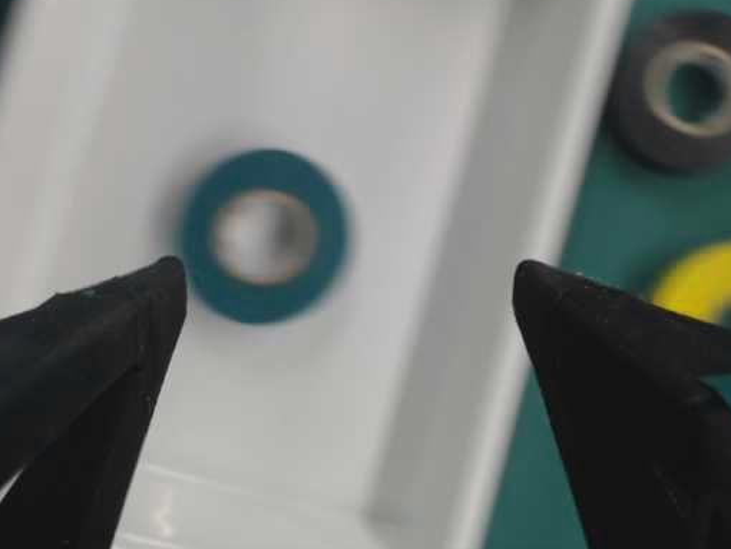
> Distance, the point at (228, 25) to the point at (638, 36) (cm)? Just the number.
17.2
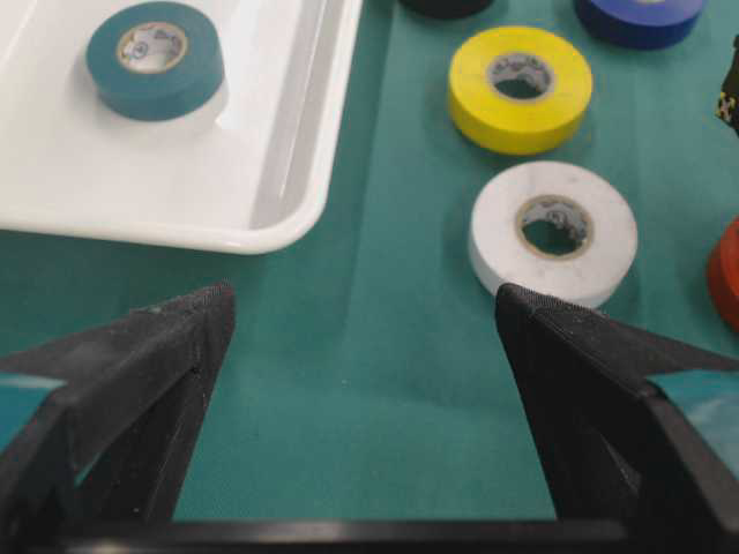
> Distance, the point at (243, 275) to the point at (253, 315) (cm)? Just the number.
2.3
